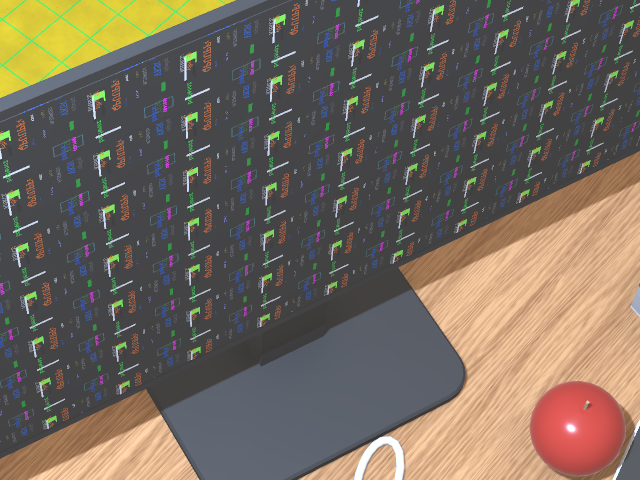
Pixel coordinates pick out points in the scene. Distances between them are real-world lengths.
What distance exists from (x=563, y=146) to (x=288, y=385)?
270 mm

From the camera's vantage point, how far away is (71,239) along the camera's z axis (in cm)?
106.2

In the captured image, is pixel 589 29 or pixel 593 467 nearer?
pixel 589 29

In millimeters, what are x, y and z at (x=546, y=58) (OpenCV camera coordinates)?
(150, -120, 1198)

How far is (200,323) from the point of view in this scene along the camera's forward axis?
4.046 ft

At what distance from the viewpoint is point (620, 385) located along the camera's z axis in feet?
4.535

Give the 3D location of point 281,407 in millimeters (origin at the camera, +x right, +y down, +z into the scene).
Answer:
(-29, 124, 1347)

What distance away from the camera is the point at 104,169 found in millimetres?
1022

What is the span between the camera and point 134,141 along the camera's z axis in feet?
3.334

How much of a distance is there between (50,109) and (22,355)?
23.9 centimetres

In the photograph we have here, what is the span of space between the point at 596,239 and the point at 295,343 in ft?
0.875

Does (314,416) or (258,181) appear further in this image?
(314,416)

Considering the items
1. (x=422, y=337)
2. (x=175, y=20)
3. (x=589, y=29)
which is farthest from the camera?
(x=175, y=20)

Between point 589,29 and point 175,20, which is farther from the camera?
point 175,20

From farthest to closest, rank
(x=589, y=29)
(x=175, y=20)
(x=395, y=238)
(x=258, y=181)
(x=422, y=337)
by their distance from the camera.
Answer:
(x=175, y=20) → (x=422, y=337) → (x=395, y=238) → (x=589, y=29) → (x=258, y=181)

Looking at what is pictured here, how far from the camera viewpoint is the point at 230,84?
3.354 ft

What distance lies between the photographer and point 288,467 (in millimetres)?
1321

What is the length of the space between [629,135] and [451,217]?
16.0 cm

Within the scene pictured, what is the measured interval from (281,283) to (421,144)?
0.142 meters

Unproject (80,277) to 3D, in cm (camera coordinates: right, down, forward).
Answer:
(-14.5, 2.3, 110.1)

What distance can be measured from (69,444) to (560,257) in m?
0.413

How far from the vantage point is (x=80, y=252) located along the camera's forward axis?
1.079 meters

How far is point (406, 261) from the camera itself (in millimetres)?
1331
